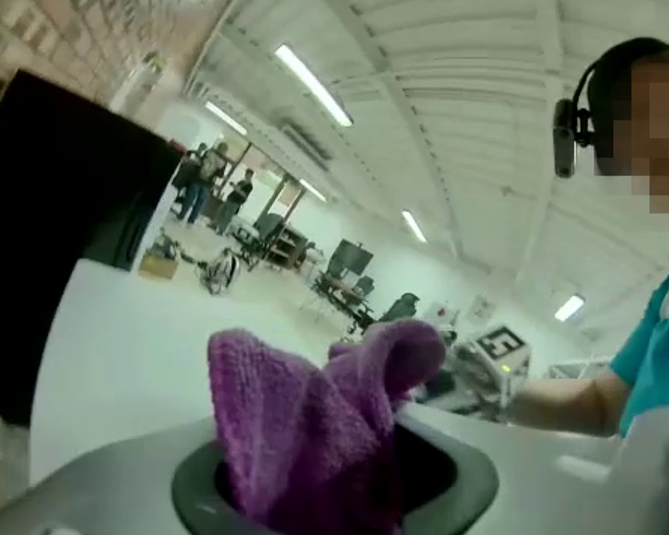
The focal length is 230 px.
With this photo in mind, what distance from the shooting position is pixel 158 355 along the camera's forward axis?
0.303m

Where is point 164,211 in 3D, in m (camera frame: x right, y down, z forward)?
(-1.123, -0.401, 1.284)

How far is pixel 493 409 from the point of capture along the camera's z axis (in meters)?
0.220

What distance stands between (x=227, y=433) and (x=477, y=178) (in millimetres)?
3437

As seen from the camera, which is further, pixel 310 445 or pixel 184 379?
pixel 184 379

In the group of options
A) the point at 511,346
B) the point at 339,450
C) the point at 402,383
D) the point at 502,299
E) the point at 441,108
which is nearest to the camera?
the point at 339,450

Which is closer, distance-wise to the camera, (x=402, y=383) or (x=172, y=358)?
(x=402, y=383)

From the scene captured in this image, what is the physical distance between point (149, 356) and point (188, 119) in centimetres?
147.6

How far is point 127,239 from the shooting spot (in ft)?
1.267

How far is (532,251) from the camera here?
2.860 meters

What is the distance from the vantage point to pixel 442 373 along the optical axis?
267mm

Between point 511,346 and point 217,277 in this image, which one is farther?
point 217,277

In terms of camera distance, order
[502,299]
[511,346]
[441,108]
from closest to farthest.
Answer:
[511,346], [441,108], [502,299]

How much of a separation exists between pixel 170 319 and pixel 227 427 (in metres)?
0.470

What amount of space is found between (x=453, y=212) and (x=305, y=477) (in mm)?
4492

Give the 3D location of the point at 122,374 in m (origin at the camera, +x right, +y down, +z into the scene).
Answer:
(-0.299, 0.145, 0.222)

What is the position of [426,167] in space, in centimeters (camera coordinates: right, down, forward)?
(126.4, -139.5, 294.9)

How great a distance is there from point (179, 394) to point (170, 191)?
144.7 cm

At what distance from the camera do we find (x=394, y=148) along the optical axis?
3.194 m

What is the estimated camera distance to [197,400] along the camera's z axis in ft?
0.919

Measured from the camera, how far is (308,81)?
6.972 feet

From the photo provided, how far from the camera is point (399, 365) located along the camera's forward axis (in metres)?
0.094

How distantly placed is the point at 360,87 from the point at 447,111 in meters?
1.068
